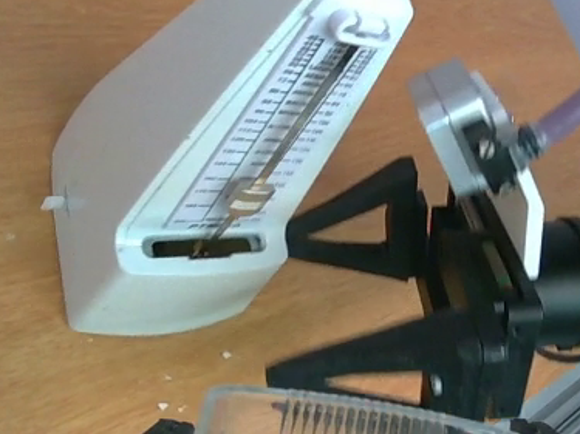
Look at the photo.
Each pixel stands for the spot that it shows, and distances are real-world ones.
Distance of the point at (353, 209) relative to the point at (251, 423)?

0.215m

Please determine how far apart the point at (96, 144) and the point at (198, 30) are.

0.083m

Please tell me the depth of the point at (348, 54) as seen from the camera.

0.185m

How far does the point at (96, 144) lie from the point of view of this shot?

0.264m

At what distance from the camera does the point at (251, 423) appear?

0.085m

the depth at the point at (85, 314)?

0.274m

